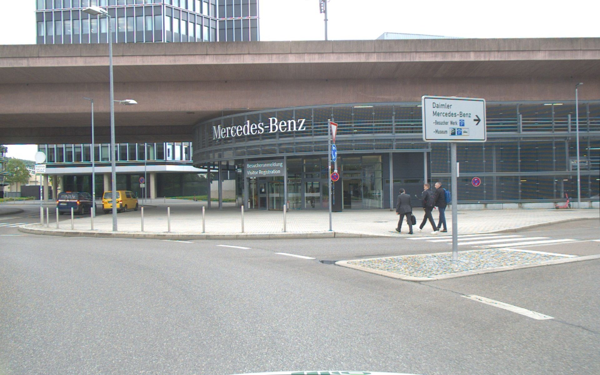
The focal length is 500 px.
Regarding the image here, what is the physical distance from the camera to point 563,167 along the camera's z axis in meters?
36.3

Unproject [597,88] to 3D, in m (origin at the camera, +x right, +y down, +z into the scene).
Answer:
(23.73, -7.43, 40.87)

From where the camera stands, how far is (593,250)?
483 inches

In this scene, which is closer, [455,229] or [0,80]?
[455,229]

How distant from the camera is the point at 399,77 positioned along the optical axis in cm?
4036

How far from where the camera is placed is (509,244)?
46.2ft

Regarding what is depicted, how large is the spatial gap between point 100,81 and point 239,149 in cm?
1225

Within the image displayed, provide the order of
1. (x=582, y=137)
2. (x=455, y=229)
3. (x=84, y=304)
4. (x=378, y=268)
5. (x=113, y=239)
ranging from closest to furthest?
(x=84, y=304) < (x=378, y=268) < (x=113, y=239) < (x=455, y=229) < (x=582, y=137)

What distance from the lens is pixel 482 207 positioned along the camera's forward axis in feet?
115

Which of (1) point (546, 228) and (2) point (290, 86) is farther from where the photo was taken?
(2) point (290, 86)

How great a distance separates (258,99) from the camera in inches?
1586

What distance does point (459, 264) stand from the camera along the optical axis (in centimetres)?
1033

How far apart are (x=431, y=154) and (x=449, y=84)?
854 cm

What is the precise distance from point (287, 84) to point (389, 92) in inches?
325

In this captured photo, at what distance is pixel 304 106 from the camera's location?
117ft

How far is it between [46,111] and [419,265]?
38.3m

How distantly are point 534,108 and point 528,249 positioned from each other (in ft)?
109

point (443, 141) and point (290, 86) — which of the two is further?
point (290, 86)

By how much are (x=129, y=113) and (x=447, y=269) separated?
36098 mm

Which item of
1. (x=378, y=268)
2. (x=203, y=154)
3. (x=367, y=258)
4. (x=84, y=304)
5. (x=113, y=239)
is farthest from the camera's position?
(x=203, y=154)

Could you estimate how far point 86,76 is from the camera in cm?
3865

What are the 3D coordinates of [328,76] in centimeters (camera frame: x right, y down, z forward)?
(188, -810, 3976)

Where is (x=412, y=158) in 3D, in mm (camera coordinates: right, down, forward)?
(8291, -1915, 38773)
